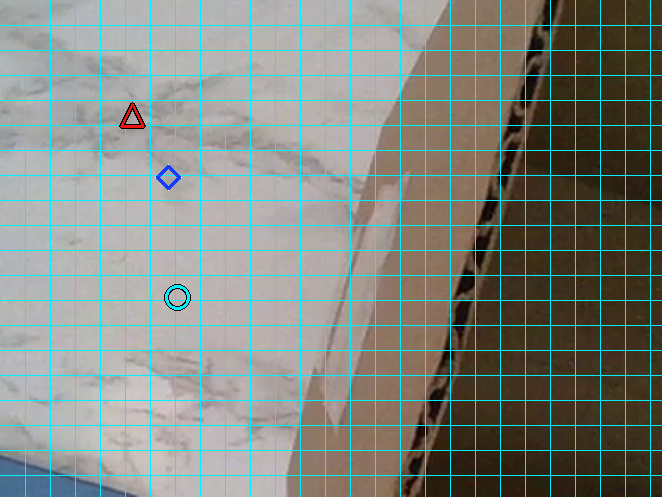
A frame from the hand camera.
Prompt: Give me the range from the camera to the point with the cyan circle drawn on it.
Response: around 37.8 cm

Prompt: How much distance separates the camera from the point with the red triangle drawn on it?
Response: around 43.2 cm

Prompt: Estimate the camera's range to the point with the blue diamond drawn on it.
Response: around 41.2 cm

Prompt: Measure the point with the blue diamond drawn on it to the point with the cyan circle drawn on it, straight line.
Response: around 6.6 cm

